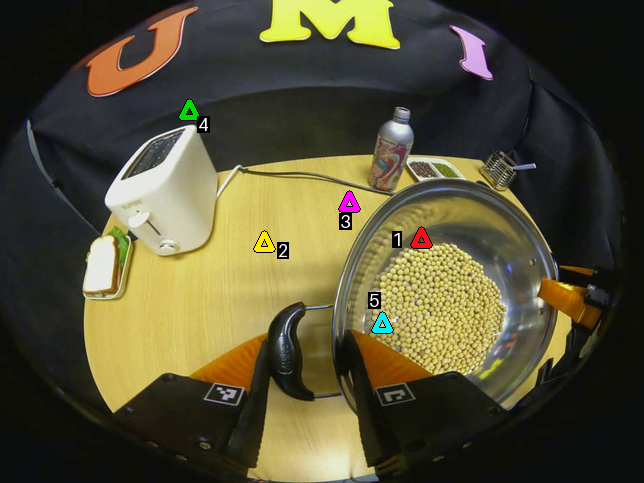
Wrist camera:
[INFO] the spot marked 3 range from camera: 0.315 metres.
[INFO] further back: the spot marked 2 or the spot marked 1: The spot marked 2.
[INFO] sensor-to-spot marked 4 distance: 0.270 metres.
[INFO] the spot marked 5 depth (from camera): 0.179 metres.
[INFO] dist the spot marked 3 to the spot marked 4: 0.361 metres.
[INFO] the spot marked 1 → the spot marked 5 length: 0.109 metres.
